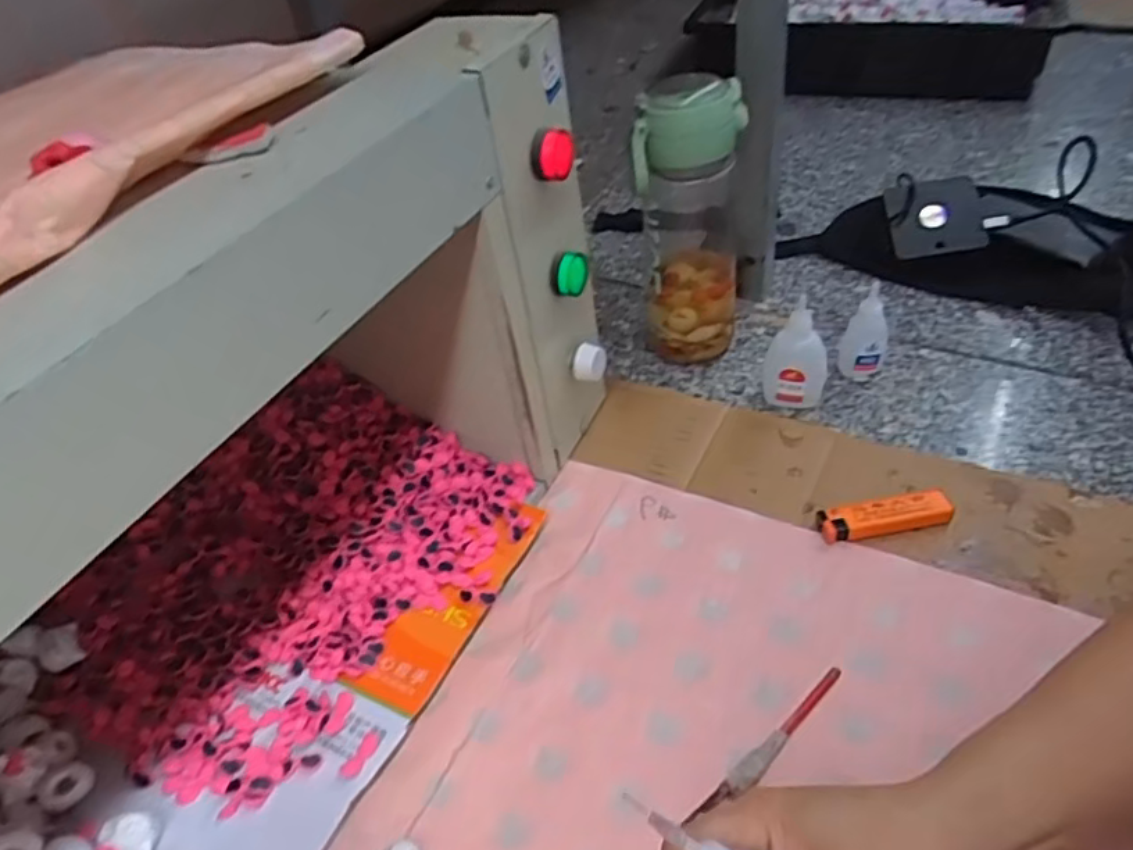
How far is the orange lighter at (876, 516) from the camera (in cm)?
50.0
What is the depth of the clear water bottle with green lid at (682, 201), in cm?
62.5
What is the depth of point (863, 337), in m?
0.60
